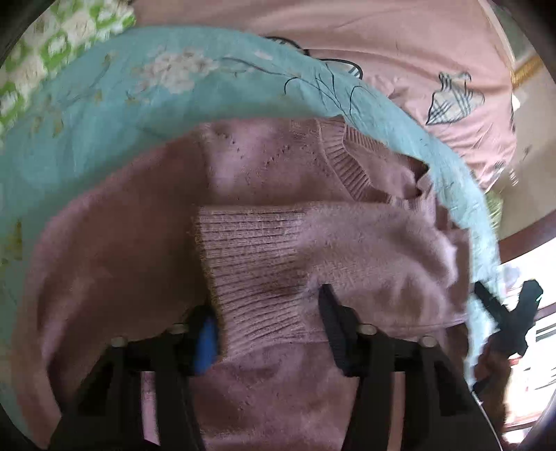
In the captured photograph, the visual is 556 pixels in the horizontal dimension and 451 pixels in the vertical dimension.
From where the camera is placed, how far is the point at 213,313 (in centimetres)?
9.0

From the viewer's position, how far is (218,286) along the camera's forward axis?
9.3 centimetres

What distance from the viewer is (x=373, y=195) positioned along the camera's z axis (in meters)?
0.175

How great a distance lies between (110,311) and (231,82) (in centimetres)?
19.4

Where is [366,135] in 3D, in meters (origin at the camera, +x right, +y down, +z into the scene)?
(0.105, -0.108, 0.208)

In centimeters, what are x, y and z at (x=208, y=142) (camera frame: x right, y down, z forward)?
(-3.8, -5.4, 11.7)

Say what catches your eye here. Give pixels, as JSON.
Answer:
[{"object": "teal floral sheet", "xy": [86, 114]}]

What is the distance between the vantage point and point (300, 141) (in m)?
0.149

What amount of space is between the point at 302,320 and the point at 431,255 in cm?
14.0

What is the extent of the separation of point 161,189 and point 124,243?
0.038 meters

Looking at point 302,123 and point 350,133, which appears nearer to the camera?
point 302,123

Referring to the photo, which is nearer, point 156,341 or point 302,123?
point 156,341

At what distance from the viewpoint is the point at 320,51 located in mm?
221

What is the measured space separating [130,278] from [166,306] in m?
0.025

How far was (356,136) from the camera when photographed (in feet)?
0.640

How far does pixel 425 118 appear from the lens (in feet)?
1.100

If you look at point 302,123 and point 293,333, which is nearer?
point 293,333

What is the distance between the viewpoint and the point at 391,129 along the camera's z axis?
0.247m
